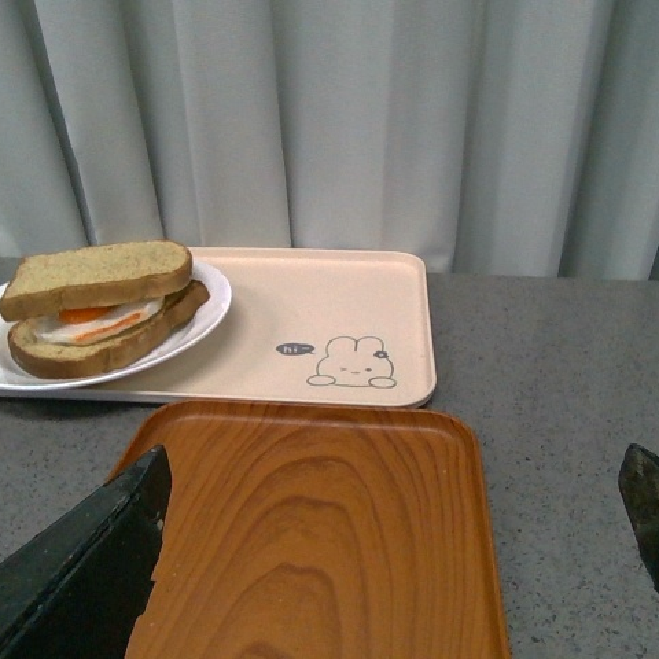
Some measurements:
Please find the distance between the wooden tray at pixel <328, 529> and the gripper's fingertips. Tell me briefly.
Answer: My estimate: 9.1 inches.
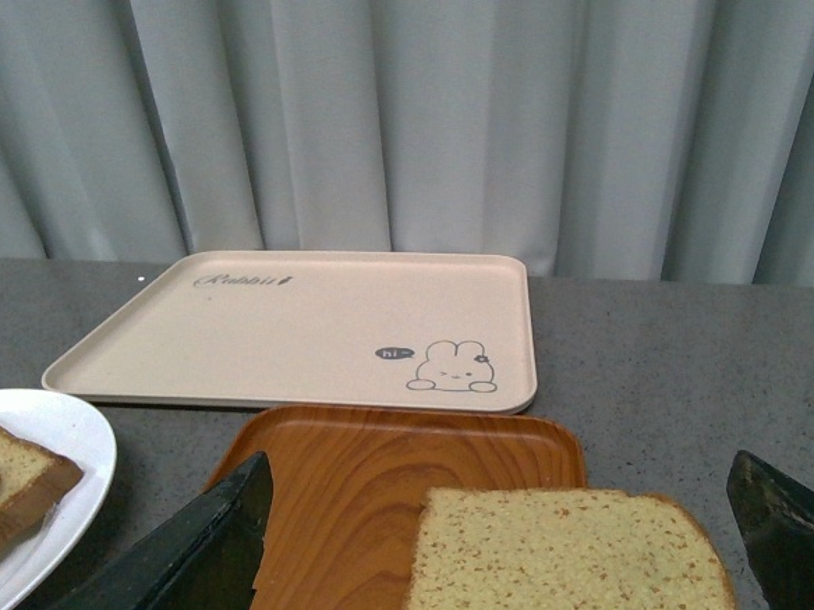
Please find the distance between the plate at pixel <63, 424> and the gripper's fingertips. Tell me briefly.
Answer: My estimate: 14.2 inches.
